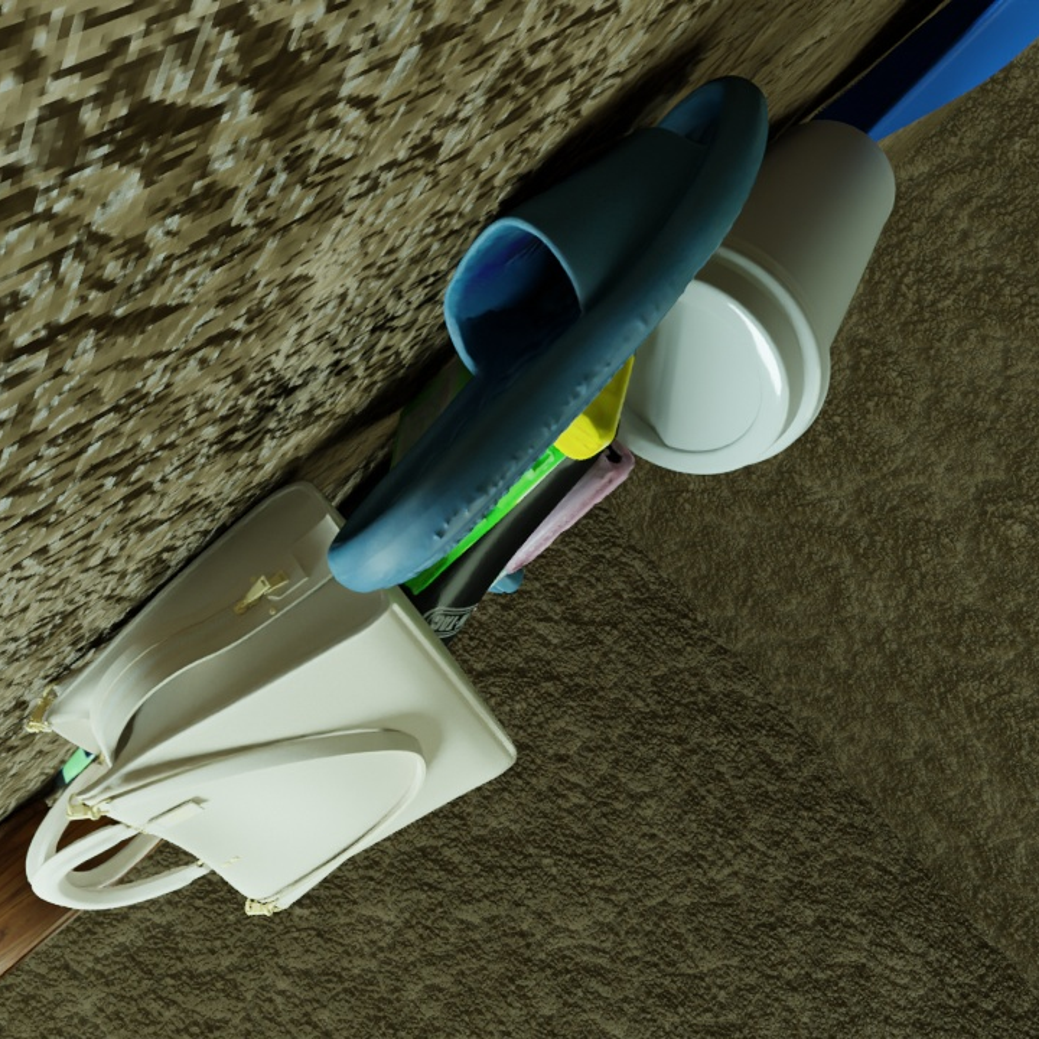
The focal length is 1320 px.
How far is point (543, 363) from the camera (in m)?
0.401
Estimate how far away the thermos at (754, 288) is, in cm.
70.6
